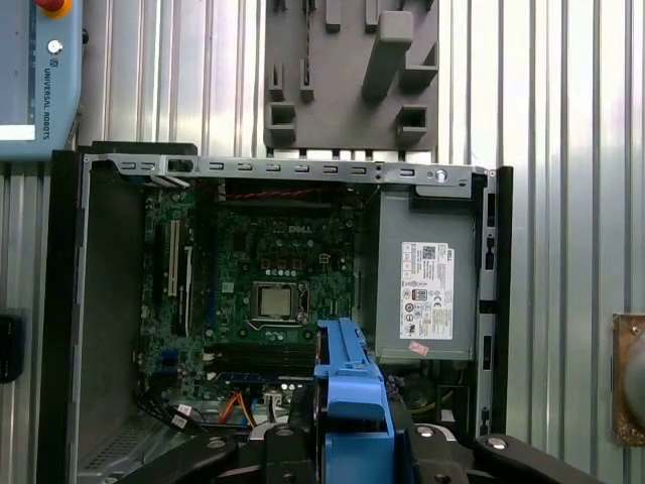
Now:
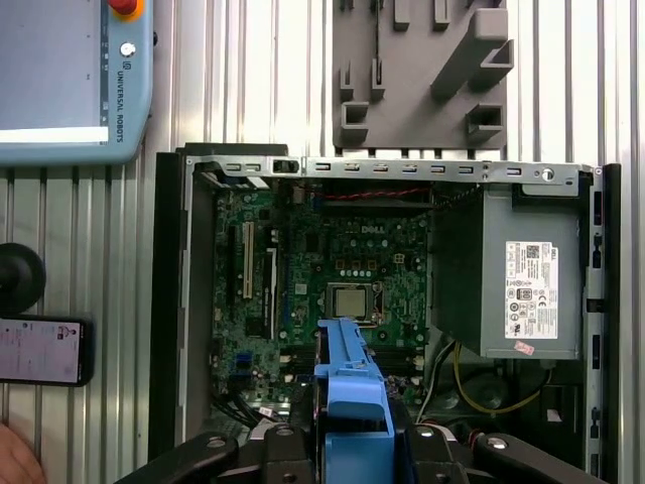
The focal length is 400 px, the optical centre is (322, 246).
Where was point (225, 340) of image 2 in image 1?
[152, 337]
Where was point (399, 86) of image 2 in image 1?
[331, 86]
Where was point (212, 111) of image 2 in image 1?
[145, 109]
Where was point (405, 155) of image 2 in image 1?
[336, 156]
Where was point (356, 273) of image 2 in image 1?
[281, 273]
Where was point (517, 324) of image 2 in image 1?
[412, 324]
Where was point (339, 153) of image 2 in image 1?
[270, 153]
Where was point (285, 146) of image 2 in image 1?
[190, 146]
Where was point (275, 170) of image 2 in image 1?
[170, 169]
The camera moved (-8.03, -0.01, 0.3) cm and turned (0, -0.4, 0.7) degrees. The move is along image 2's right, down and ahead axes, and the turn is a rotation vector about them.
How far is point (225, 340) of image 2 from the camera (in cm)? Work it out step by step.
In image 1: (152, 337)
Lens distortion: small
Without the rotation = (152, 337) rotated by (0, 0.4, -0.7) degrees = (156, 339)
Disparity in x = 156 - 225 = -69 px
Pixels from centre = 156 - 322 = -166 px
Depth = (focal length * move right - pixels from centre * move ahead) / disparity = (400 * (-8.03) - (-166) * 0.3) / (-69) = (-3212 - (-49.8)) / (-69) = -3162.2 / (-69) = 45.8 cm
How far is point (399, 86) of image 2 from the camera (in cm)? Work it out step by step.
In image 1: (331, 86)
Lens distortion: small
Without the rotation = (331, 86) rotated by (0, 0.4, -0.7) degrees = (332, 86)
Disparity in x = 332 - 399 = -67 px
Pixels from centre = 332 - 322 = 10 px
Depth = (focal length * move right - pixels from centre * move ahead) / disparity = (400 * (-8.03) - 10 * 0.3) / (-67) = (-3212 - 3) / (-67) = -3215 / (-67) = 48.0 cm
